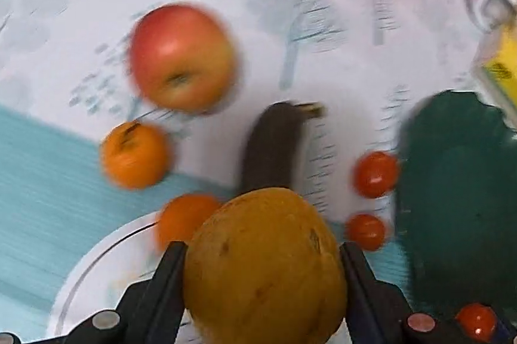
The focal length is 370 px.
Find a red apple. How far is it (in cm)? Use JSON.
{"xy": [182, 57], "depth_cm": 19.6}
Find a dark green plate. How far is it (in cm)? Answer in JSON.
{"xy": [470, 208], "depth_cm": 30.8}
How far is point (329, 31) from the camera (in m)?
0.318
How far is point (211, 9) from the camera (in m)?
0.280
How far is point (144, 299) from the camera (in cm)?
8.3
